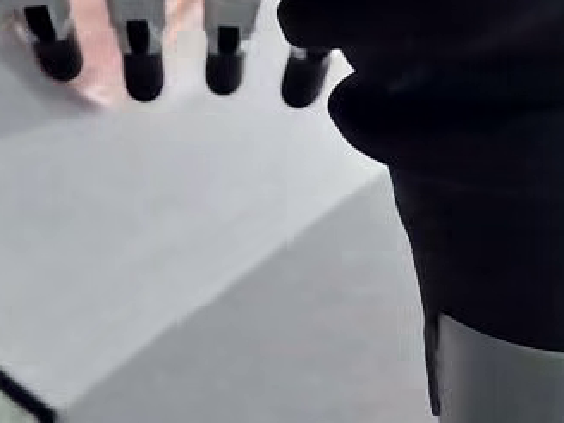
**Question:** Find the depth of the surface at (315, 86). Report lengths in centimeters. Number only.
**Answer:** 18.7

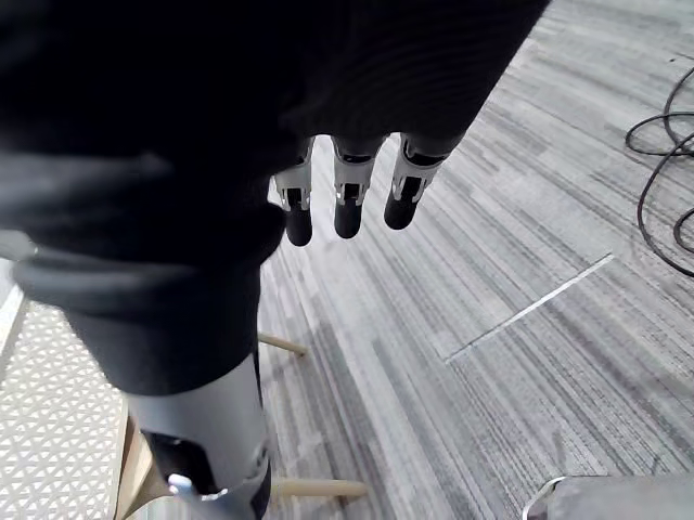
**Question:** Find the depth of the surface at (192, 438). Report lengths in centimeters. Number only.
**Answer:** 6.6

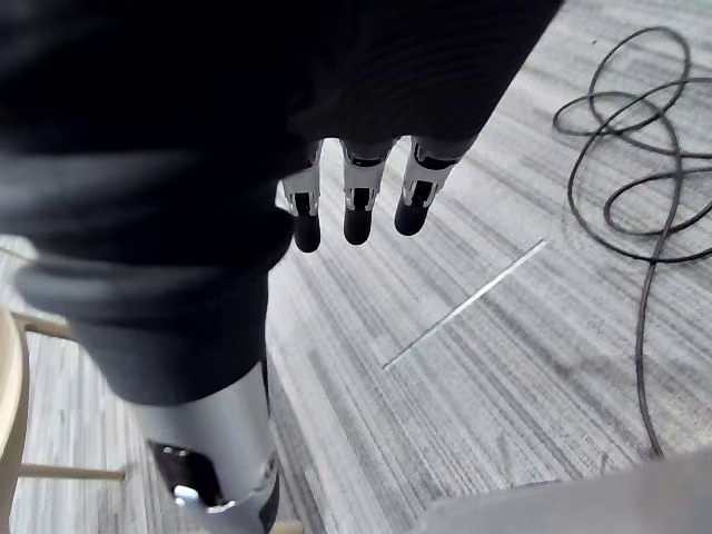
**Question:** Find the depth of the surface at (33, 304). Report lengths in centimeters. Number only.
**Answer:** 5.2

